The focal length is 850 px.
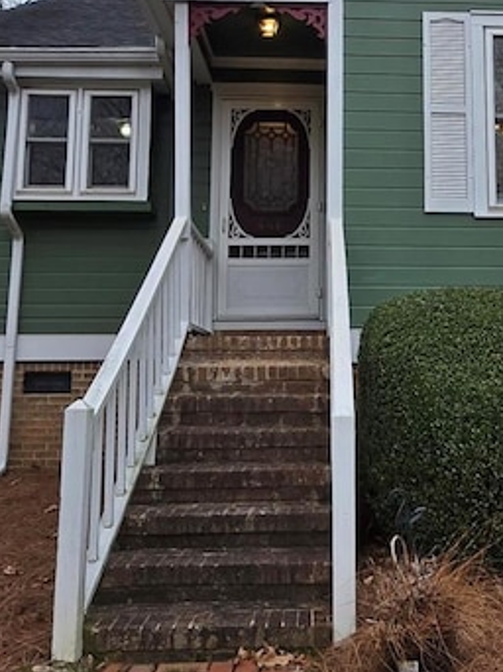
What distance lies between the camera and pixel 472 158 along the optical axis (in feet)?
22.1

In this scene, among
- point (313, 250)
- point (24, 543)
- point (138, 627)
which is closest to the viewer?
point (138, 627)

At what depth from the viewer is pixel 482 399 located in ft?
15.1

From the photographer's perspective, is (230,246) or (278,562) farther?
(230,246)

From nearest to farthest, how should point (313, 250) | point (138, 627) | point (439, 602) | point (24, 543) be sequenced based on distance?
1. point (439, 602)
2. point (138, 627)
3. point (24, 543)
4. point (313, 250)

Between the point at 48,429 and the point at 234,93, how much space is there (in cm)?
370

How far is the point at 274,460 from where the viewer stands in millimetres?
5389

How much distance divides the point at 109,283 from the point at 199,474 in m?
3.89

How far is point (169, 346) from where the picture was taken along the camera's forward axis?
5941mm

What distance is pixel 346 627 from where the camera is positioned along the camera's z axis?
403 cm

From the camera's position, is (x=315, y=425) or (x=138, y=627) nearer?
(x=138, y=627)

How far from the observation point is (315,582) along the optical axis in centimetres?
434

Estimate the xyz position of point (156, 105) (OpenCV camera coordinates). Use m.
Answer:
(-0.92, -2.31, 8.55)

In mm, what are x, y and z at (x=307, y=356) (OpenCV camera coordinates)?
(432, 143, 6334)

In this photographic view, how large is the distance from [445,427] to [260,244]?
3.88 metres

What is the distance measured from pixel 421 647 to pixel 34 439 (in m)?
5.91

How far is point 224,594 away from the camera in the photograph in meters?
4.41

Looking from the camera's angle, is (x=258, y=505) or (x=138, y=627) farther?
(x=258, y=505)

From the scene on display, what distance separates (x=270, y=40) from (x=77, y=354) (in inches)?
139

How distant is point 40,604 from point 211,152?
4.50 m

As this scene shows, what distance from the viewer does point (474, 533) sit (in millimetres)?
4559

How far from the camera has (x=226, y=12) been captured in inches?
271

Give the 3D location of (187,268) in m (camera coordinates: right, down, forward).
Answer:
(-0.45, -0.52, 6.44)
